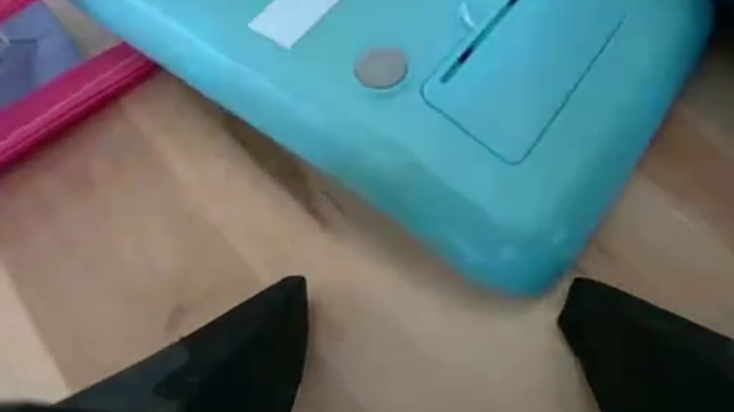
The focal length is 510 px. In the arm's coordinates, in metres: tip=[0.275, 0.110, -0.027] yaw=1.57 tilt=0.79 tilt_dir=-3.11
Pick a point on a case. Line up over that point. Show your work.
Case: pixel (415, 76)
Where the gripper would land: (444, 300)
Gap right in the image ≈ -0.006 m
Gap up in the image ≈ 0.042 m
Image right, in the arm's axes = (cos(yaw), sin(yaw)) = (cos(1.57), sin(1.57)) = (0.001, 1.000)
Image up, in the arm's axes = (-sin(yaw), cos(yaw)) = (-1.000, 0.001)
Move = gap right × image right + gap up × image up = -0.006 × (0.001, 1.000) + 0.042 × (-1.000, 0.001) = (-0.042, -0.006) m
Goal = tip + move = (0.275, 0.110) + (-0.042, -0.006) = (0.233, 0.104) m
Distance to move = √((-0.042)² + (-0.006)²) = 0.042 m
Lined up before the move (within 0.02 m)? 0.042 ≥ 0.02, so no
